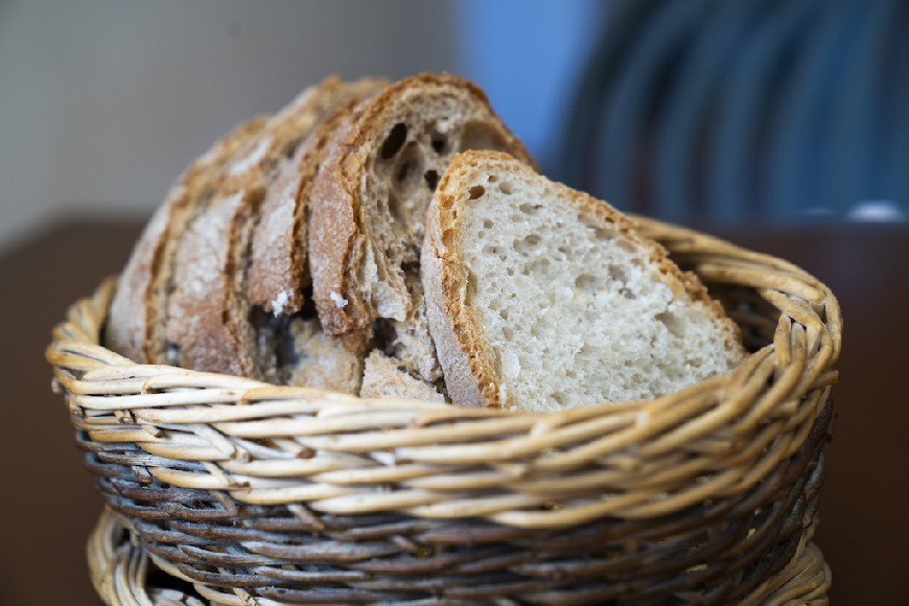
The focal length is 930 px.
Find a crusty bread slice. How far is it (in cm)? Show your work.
Location: (559, 296)
Edge pixels: (427, 233), (725, 371)
Apparent size = sqrt((725 - 427)^2 + (371 - 233)^2) = 328 px
True size ≈ 10.7 cm
Depth = focal length * true size / apparent size = 930 * 10.7 / 328 = 30.3 cm
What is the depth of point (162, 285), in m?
0.321
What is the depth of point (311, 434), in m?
0.230
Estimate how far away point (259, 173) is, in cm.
32.7
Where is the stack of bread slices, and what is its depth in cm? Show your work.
Location: (410, 262)
Edge pixels: (148, 226), (733, 325)
Apparent size = sqrt((733 - 148)^2 + (325 - 226)^2) = 593 px
True size ≈ 19.8 cm
Depth = focal length * true size / apparent size = 930 * 19.8 / 593 = 31.1 cm
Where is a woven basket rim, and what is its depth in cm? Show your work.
Location: (473, 443)
Edge pixels: (91, 437), (824, 399)
Apparent size = sqrt((824 - 91)^2 + (437 - 399)^2) = 734 px
True size ≈ 18.2 cm
Depth = focal length * true size / apparent size = 930 * 18.2 / 734 = 23.1 cm
